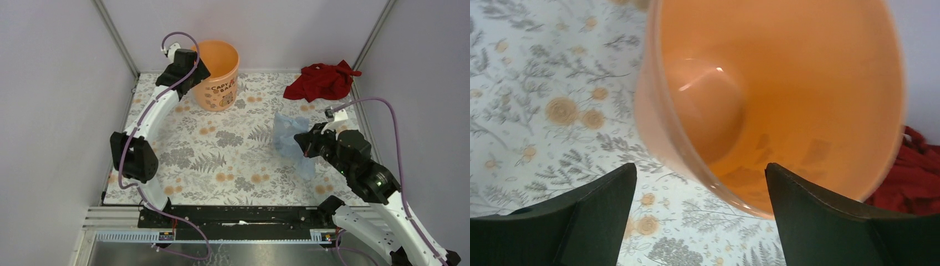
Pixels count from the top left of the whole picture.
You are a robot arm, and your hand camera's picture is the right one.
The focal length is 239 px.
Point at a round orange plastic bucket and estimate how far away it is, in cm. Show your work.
Location: (780, 83)
Edge pixels: (635, 109), (904, 109)
Size in pixels = 904 - 635 = 269 px
Actual size ≈ 32.5 cm
Depth = focal length · actual size / size in pixels = 239 · 32.5 / 269 = 28.9 cm
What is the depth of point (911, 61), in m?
0.382
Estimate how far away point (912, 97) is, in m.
0.469
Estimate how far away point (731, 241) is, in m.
0.410
